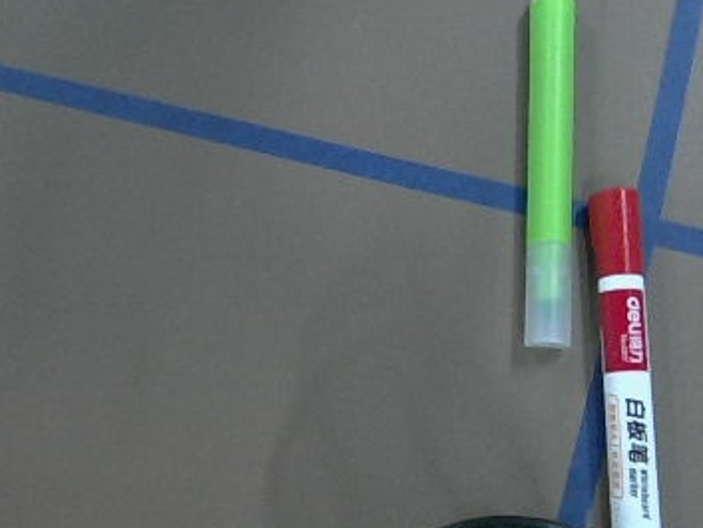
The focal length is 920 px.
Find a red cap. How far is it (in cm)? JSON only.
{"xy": [616, 206], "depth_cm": 31.5}
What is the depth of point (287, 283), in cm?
33.1
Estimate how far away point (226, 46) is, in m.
0.348
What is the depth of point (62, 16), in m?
0.355
